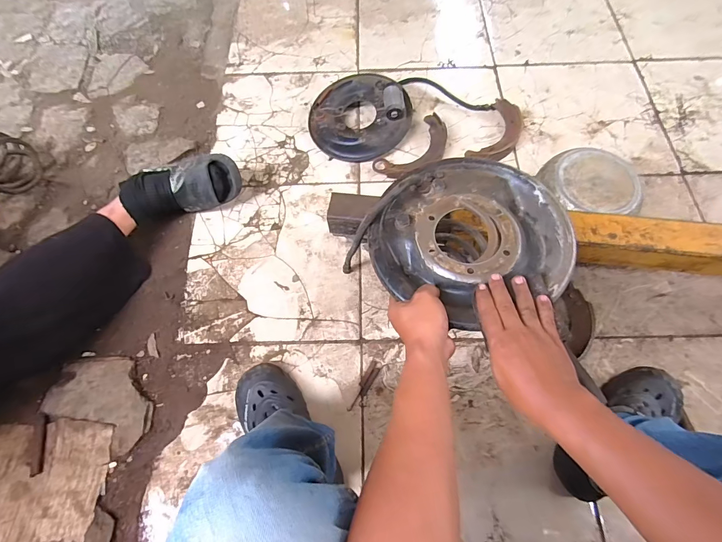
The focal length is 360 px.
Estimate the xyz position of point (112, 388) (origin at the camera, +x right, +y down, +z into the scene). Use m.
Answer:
(-0.492, 0.232, 0.715)

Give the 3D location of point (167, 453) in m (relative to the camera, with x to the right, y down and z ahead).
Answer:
(-0.367, 0.346, 0.686)

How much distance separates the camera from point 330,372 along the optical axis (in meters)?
0.74

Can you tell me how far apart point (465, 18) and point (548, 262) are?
3.357ft

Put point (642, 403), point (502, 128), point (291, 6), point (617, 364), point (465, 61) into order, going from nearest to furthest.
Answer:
point (642, 403)
point (617, 364)
point (502, 128)
point (465, 61)
point (291, 6)

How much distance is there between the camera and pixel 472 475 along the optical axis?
65.1 centimetres

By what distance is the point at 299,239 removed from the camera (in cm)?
85.1

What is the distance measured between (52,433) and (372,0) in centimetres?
142.6

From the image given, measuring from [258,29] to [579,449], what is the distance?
1.33 m

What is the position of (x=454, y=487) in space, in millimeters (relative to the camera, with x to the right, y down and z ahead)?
(80, 183, 307)

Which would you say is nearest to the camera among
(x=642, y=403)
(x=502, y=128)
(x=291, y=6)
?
(x=642, y=403)

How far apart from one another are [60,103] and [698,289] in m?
1.70

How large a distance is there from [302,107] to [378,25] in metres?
0.40

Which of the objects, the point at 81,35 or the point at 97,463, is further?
the point at 81,35

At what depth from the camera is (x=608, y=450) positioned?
0.984 feet

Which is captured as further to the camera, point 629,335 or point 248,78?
point 248,78

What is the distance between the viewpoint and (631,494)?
28.1cm

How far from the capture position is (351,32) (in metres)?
1.12

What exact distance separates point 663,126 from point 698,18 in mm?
477

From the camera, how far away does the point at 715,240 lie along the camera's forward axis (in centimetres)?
64.7

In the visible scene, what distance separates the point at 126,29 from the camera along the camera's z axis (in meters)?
1.16

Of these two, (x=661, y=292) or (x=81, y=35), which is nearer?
(x=661, y=292)

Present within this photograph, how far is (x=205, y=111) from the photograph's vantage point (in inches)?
39.92
